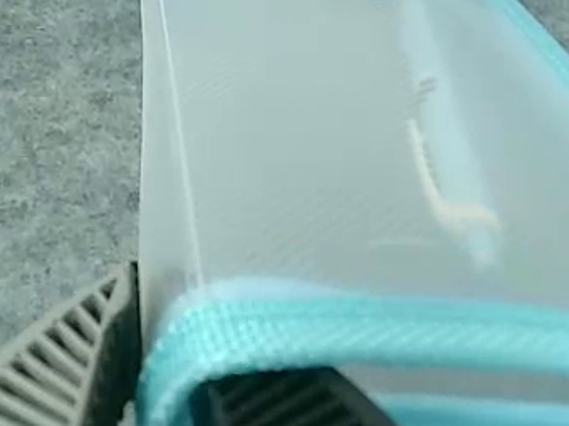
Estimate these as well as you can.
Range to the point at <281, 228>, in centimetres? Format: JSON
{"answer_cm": 19.1}

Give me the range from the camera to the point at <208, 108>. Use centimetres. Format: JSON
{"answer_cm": 21.0}

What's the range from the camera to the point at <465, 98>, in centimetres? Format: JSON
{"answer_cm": 24.0}

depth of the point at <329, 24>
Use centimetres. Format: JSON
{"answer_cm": 24.3}

